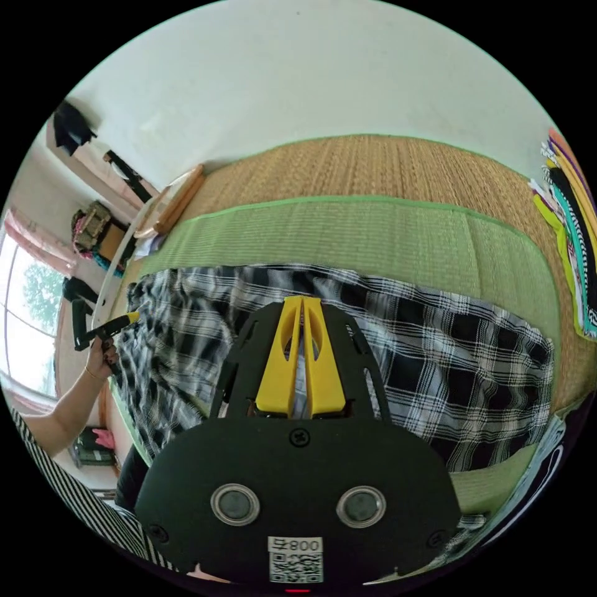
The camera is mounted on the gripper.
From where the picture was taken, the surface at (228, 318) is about 29 cm away.
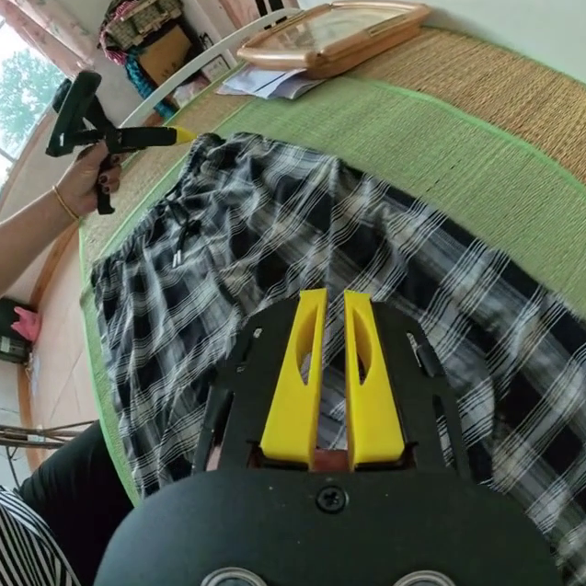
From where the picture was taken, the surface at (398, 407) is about 6 cm away.
